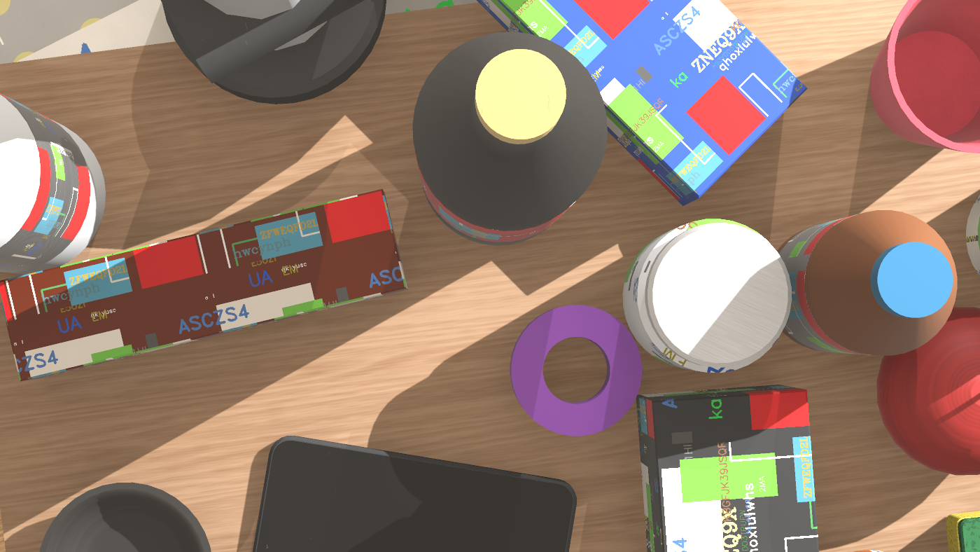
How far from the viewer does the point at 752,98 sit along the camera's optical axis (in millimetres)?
885

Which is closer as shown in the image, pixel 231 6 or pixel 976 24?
pixel 231 6

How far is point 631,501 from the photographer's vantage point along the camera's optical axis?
3.088ft

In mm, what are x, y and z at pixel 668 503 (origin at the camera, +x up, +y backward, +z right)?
(-101, -866, 80)

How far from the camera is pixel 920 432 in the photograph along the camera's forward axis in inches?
34.85

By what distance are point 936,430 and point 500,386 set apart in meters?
0.206

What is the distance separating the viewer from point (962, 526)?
915 mm

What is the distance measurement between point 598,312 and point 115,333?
226 millimetres

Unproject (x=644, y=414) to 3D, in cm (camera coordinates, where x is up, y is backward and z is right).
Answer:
(-6.4, -90.6, 7.2)

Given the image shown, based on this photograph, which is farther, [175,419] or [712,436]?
[175,419]

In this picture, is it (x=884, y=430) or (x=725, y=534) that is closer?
(x=725, y=534)

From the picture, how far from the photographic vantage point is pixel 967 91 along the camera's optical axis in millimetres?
945

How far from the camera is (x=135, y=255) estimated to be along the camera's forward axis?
0.903 metres

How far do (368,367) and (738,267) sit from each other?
0.197m

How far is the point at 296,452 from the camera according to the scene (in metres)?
0.930

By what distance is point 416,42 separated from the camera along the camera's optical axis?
0.944 metres

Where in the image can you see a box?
(201, 285)

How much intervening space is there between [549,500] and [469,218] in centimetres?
21.7
